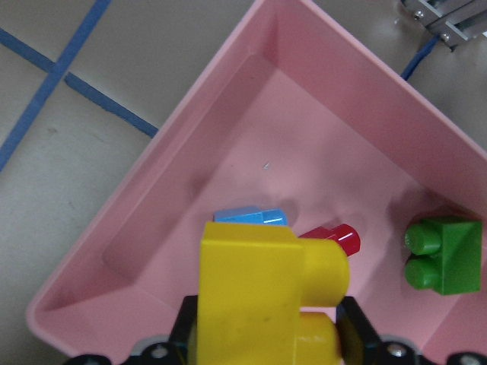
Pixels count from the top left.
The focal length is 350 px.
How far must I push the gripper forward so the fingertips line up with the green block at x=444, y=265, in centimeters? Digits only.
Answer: 14.1
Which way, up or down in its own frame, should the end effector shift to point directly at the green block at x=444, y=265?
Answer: down
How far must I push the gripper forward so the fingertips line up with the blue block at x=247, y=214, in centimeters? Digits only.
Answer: 12.0
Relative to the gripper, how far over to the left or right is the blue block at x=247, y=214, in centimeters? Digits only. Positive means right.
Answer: -1.2
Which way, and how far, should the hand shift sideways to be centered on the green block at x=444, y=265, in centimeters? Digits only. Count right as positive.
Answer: 15.7
